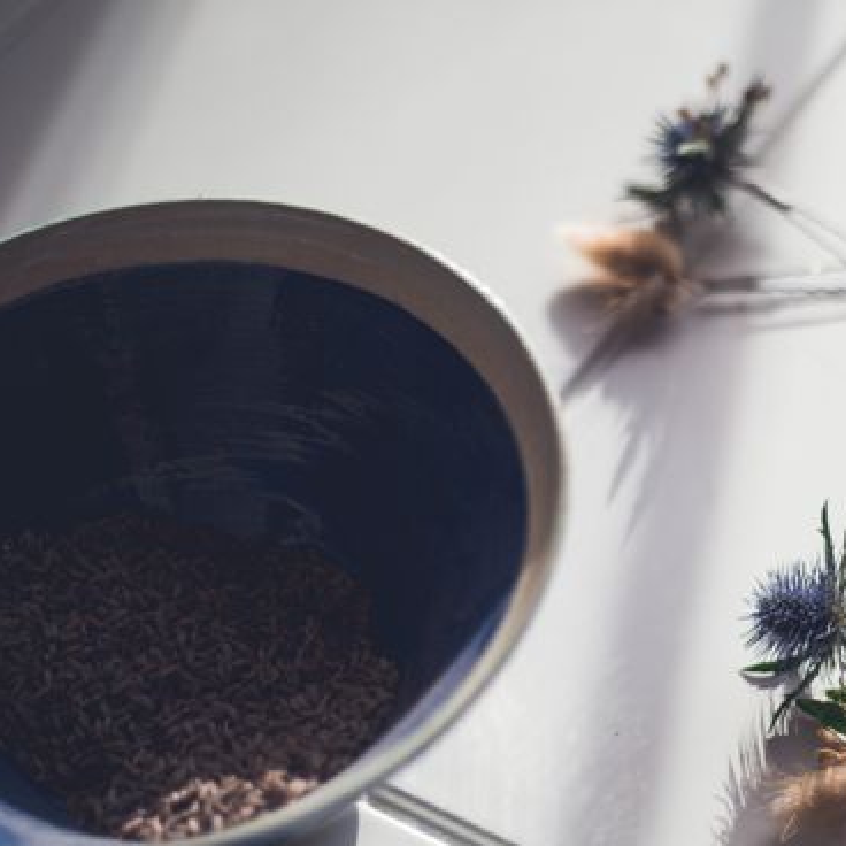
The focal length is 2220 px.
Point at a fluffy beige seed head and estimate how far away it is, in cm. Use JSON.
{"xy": [635, 270], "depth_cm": 52.5}
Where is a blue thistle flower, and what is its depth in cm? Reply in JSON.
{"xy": [810, 612], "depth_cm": 45.6}
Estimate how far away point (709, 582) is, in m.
0.486
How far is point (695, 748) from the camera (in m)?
0.463
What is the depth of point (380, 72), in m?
0.580
